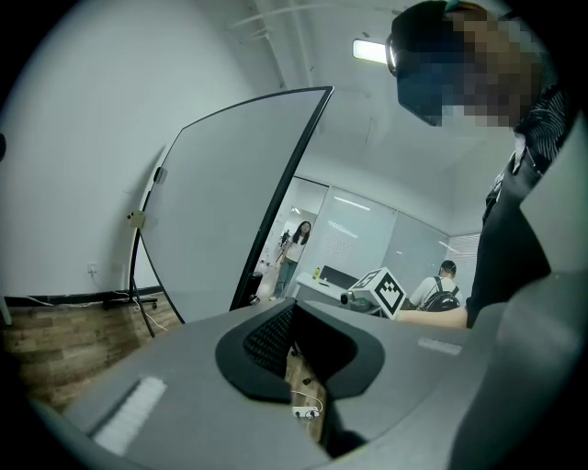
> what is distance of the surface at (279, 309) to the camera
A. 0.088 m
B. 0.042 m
A
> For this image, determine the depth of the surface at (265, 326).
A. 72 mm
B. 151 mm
A
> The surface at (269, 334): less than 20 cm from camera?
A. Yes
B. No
A
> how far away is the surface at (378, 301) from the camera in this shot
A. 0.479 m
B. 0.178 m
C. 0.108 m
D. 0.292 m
B
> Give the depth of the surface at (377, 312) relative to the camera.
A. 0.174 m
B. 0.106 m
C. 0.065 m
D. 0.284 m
A
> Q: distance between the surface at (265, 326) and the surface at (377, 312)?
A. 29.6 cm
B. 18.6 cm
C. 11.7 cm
B
